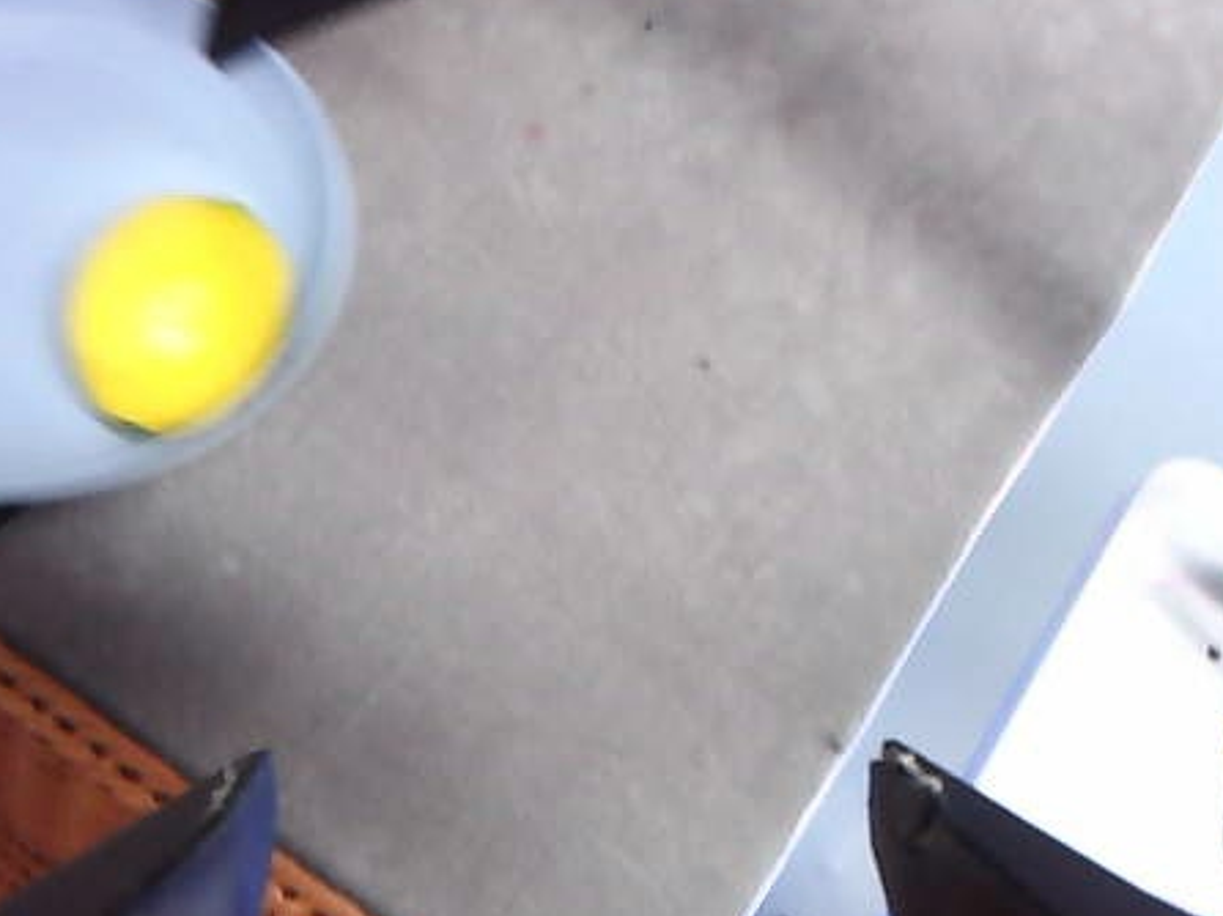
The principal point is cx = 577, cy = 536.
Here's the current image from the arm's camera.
Can you work out the 3D position of the lemon relative to the camera? Please use x forward, y right, z up and give the numbers in millimetres.
(418, -134, 75)
